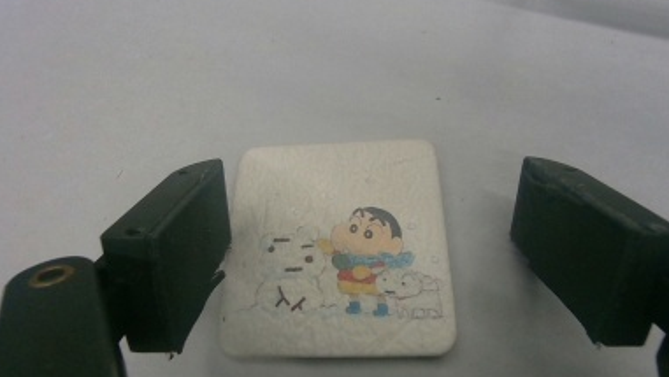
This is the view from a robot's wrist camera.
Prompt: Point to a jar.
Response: jar not found

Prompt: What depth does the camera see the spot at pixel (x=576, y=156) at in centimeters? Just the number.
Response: 10.6

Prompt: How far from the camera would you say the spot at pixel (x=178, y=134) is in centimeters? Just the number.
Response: 12.4

